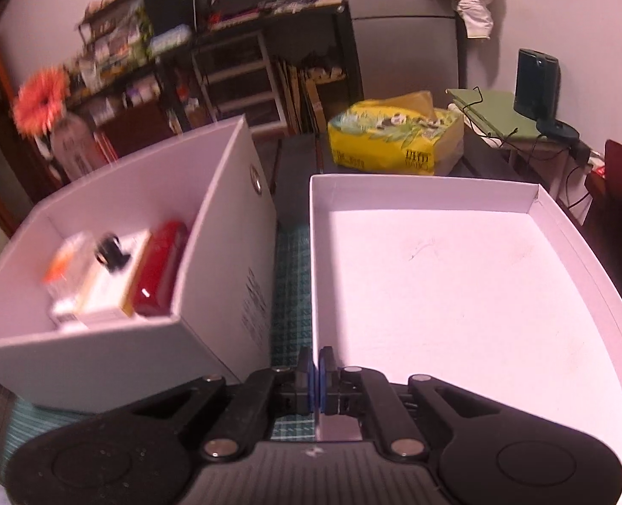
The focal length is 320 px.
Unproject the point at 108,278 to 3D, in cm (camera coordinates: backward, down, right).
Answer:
(-28.4, 2.3, -21.2)

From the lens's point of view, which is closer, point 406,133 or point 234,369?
point 234,369

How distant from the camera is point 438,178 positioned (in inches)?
9.59

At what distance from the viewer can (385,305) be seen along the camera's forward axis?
19.4cm

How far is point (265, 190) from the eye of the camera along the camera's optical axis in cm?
28.8

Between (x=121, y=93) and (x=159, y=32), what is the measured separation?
20.18 inches

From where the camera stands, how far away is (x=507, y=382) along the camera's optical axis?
14.8 cm

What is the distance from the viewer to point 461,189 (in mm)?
244

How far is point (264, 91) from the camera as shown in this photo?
1707 millimetres

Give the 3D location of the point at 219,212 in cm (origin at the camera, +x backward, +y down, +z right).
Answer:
(-16.9, -2.2, -5.0)

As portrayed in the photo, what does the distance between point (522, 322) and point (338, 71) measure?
1.67 meters

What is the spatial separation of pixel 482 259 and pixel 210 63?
6.230 ft

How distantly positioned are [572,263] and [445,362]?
0.455 ft

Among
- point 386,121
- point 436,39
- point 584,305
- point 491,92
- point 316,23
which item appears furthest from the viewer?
point 316,23

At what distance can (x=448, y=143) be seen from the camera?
29.9 cm

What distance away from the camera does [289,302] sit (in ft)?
0.79

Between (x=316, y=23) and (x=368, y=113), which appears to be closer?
(x=368, y=113)
